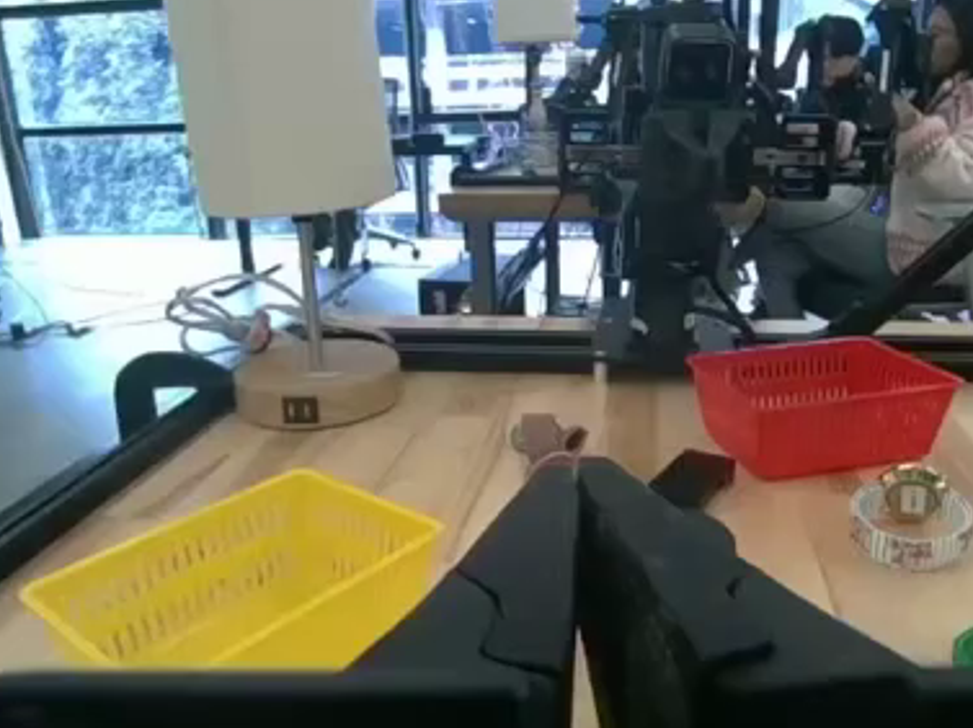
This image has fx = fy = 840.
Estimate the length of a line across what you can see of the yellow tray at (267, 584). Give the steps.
True size ≈ 16.1 cm
Edges: (63, 569), (429, 569)
Size in pixels = 429 - 63 = 366 px
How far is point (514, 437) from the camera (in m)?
0.616
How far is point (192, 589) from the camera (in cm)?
41.0
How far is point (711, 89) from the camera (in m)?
0.569
